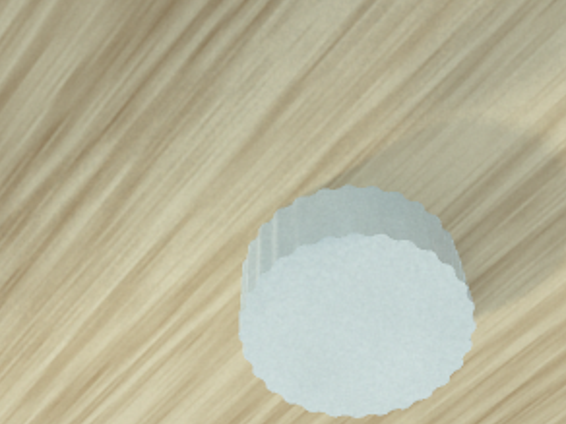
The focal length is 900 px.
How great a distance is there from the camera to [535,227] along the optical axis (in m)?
0.145

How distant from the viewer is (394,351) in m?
0.140

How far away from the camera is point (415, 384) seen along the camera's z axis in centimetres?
14.4

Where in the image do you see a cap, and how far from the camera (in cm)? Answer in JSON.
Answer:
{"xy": [355, 302], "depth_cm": 13.5}

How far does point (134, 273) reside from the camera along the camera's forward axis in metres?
0.149

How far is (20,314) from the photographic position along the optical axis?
0.503ft

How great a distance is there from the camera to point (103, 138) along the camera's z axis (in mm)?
136
